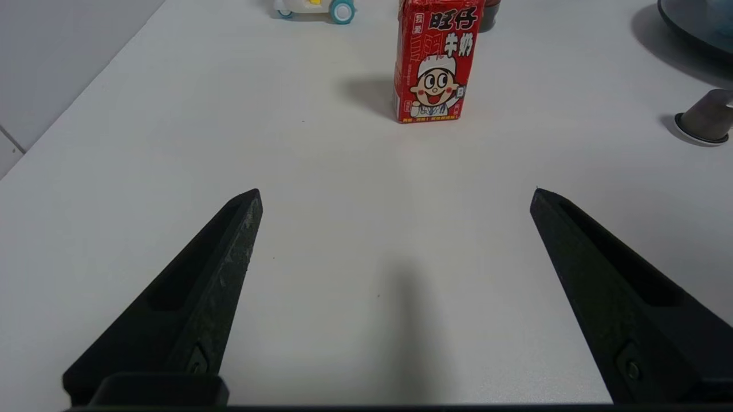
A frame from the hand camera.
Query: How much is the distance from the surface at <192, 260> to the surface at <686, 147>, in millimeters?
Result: 380 millimeters.
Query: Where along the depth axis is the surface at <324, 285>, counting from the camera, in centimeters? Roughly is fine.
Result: 23 centimeters.
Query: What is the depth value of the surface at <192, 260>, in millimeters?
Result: 109 millimeters.
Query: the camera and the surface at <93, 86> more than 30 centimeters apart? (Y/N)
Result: Y.
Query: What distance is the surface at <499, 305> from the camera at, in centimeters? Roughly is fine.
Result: 22 centimeters.
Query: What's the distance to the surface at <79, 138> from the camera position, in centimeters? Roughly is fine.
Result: 33 centimeters.
